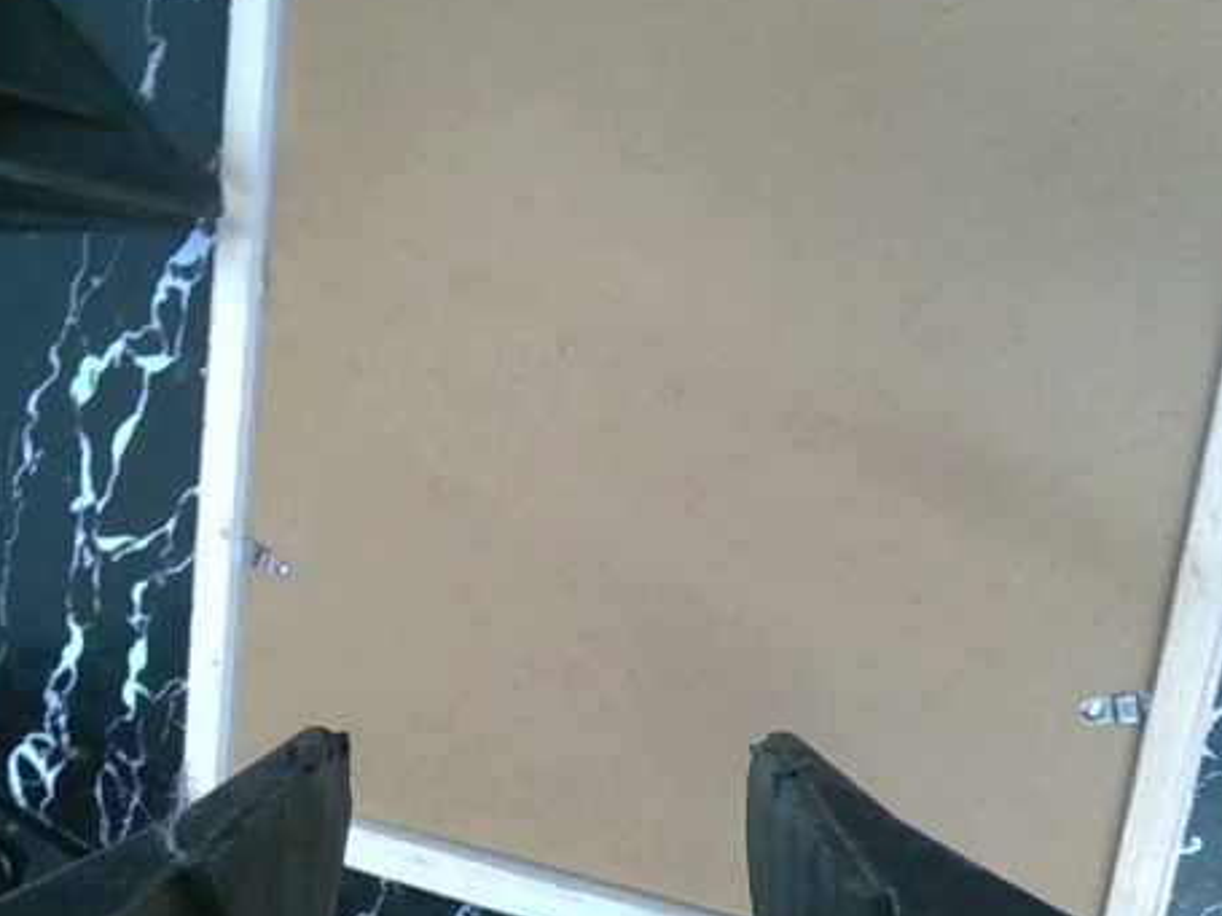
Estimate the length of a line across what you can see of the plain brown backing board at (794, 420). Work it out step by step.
Physical size ≈ 30.1 cm
Opposite edges: (262, 379), (1196, 451)
Apparent size = √((1196 − 262)² + (451 − 379)²) = 937 px
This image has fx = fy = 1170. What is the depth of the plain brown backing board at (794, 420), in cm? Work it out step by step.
Distance = focal length × physical size / apparent size = 1170 × 30.1 / 937 = 37.6 cm
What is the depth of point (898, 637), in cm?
34.6
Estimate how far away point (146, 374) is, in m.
0.45
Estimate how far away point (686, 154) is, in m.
0.35
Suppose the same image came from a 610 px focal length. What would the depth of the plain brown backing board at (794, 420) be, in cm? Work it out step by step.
Distance = focal length × physical size / apparent size = 610 × 30.1 / 937 = 19.6 cm
